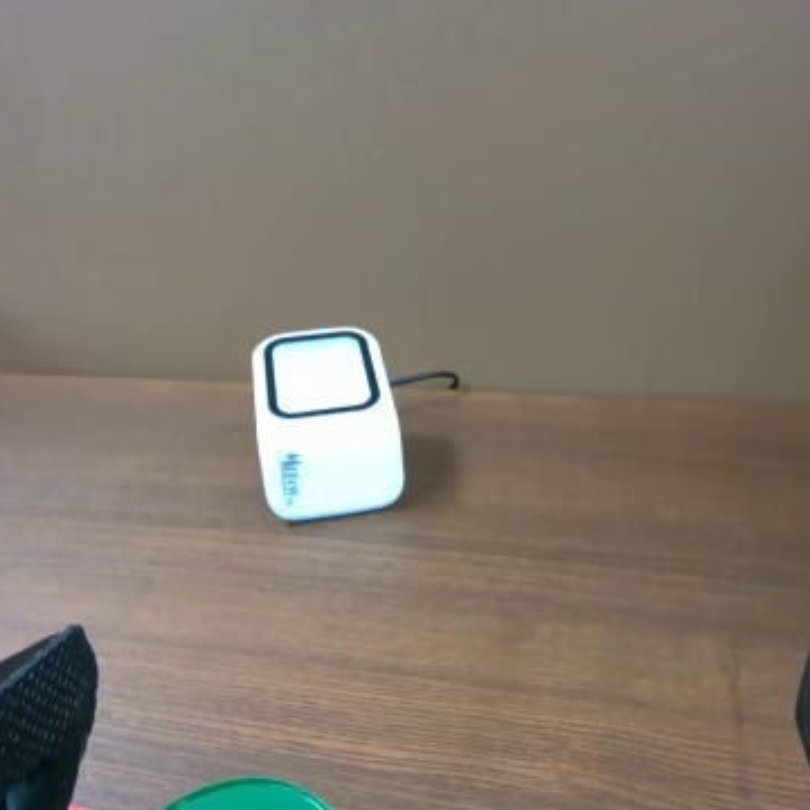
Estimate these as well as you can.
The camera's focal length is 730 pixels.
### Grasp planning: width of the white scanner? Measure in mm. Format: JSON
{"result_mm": 87}

